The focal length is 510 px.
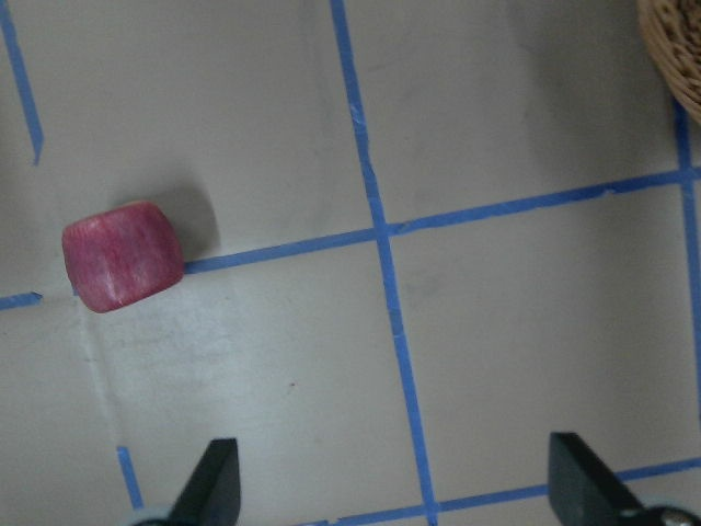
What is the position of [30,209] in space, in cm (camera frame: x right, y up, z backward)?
(-24.9, 4.3, -39.2)

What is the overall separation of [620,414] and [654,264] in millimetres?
127

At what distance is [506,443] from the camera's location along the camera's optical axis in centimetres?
42.3

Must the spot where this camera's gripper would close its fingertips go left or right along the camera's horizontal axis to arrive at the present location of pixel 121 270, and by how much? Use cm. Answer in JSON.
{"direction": "left", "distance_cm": 16.6}

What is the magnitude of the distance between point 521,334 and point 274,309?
0.199 metres

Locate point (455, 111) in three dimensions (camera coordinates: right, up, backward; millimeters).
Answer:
(76, 114, -377)

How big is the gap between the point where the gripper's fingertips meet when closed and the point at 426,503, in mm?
313

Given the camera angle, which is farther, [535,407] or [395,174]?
[535,407]

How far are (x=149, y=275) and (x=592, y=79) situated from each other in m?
0.346

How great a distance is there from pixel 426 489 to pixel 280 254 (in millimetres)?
233

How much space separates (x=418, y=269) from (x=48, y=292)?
294mm

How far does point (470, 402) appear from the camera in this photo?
417mm

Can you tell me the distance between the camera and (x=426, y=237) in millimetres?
393

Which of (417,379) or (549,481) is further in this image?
(417,379)

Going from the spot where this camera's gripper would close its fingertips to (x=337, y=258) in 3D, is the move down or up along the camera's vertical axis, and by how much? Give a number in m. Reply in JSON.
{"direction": "up", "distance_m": 0.063}

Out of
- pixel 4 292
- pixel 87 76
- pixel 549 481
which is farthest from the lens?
pixel 4 292

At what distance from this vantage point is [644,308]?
404 millimetres

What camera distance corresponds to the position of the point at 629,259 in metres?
0.396

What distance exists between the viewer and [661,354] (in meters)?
0.410

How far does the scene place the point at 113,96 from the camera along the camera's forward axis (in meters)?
0.377

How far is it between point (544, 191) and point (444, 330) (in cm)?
13.2

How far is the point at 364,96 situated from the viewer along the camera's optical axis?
14.77 inches

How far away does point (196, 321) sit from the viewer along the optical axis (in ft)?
1.330

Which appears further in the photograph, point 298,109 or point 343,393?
point 343,393

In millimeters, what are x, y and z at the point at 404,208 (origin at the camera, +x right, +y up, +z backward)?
(40, 43, -389)

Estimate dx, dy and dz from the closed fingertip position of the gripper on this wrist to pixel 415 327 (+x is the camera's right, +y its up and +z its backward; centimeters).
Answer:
(3.8, 0.8, -24.5)

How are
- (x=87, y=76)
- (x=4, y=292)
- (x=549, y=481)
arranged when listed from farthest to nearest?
(x=4, y=292)
(x=87, y=76)
(x=549, y=481)
